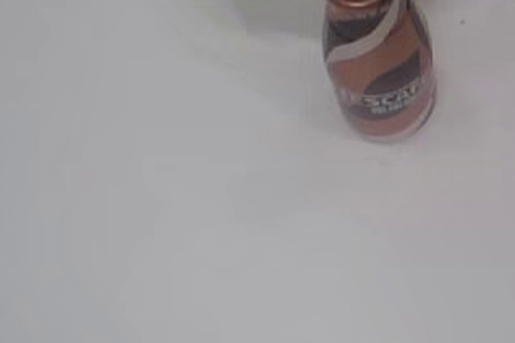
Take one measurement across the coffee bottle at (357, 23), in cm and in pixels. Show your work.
Actual size ≈ 4.7 cm
Opposite edges: (324, 32), (418, 8)
Size in the image = √((418 - 324)² + (32 - 8)²) = 97 px
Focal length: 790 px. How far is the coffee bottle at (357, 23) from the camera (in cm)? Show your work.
Distance from the camera = focal length × actual size / size in the image = 790 × 4.7 / 97 = 38.3 cm
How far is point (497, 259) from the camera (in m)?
0.449
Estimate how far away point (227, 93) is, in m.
0.503
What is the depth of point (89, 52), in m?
0.527
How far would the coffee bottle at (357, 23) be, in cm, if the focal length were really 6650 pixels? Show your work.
Distance from the camera = focal length × actual size / size in the image = 6650 × 4.7 / 97 = 322.2 cm
